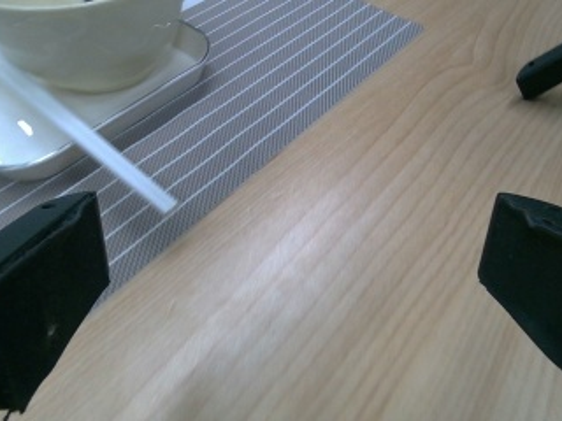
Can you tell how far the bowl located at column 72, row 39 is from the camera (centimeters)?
Around 17.8 cm
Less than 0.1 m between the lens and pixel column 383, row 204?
No
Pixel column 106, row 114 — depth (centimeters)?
Around 22.0 cm
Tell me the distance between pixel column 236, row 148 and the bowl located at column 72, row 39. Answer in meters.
Around 0.095 m
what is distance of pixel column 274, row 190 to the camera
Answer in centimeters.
Around 19.9 cm
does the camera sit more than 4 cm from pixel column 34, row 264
Yes
